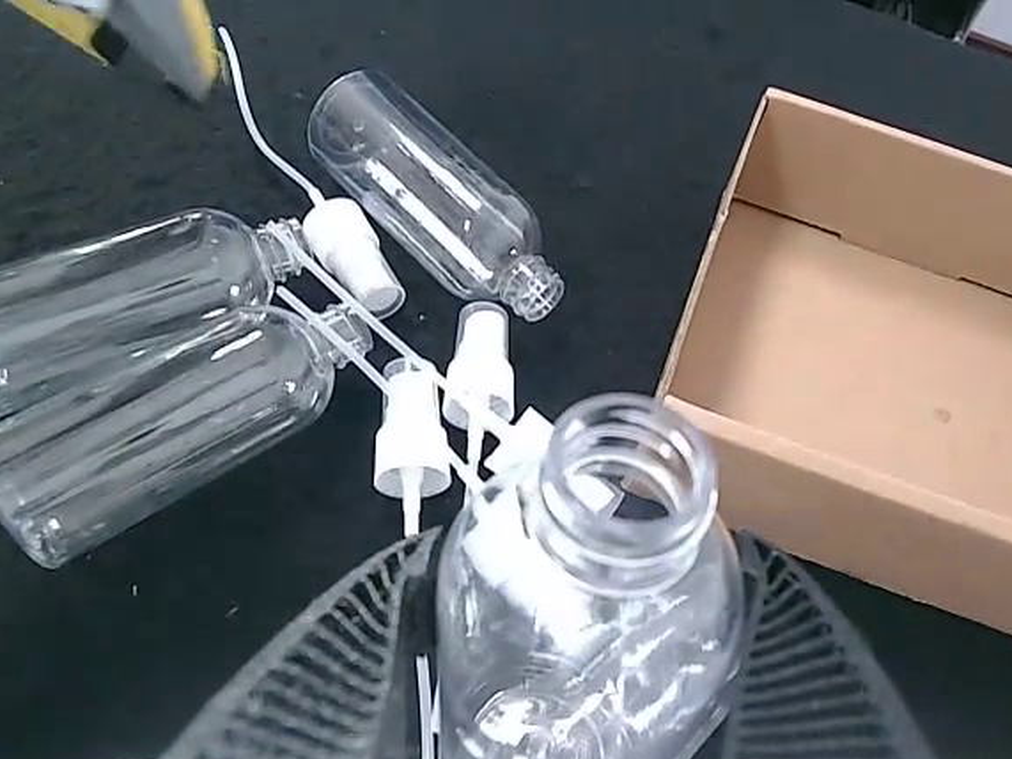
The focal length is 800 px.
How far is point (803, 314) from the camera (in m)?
0.29
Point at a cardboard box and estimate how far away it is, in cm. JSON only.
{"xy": [903, 355], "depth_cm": 28.8}
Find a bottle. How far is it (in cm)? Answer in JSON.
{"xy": [468, 229], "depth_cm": 27.3}
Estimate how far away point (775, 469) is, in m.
0.21
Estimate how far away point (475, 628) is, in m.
0.11
